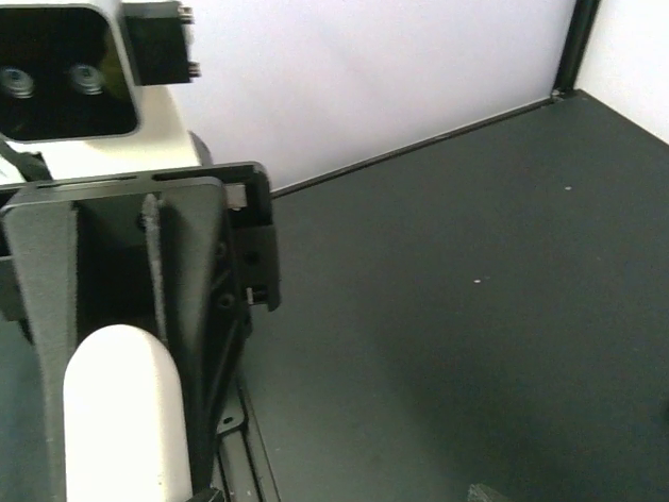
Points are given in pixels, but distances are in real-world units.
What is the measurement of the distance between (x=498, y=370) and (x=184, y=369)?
44.4cm

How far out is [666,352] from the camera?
0.493 meters

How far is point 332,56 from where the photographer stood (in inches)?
26.08

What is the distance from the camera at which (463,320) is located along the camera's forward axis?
21.47 inches

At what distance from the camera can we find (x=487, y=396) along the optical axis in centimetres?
48.3

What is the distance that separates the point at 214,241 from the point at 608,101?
88.2 cm

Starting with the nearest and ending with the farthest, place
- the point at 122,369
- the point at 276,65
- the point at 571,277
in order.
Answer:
the point at 122,369
the point at 571,277
the point at 276,65

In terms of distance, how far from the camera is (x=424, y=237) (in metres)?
0.638

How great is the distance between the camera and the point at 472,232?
0.634 m

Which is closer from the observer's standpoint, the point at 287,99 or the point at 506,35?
the point at 287,99

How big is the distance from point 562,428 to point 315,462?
24.7 centimetres

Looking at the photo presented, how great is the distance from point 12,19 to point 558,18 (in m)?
0.884

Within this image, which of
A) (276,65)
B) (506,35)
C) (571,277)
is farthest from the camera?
(506,35)

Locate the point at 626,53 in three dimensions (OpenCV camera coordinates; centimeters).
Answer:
(47.4, -31.9, 74.1)

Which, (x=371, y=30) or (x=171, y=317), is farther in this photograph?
(x=371, y=30)

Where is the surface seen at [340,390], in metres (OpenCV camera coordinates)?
(0.007, 0.153, 0.504)

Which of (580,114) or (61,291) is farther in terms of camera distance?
(580,114)

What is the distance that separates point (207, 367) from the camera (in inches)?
5.54

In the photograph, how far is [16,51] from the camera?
0.384 ft

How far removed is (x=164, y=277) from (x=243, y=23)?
0.544 m

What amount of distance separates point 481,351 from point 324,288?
0.673ft

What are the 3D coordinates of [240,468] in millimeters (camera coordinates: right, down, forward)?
(-94, 219, 460)

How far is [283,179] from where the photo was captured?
2.524 ft
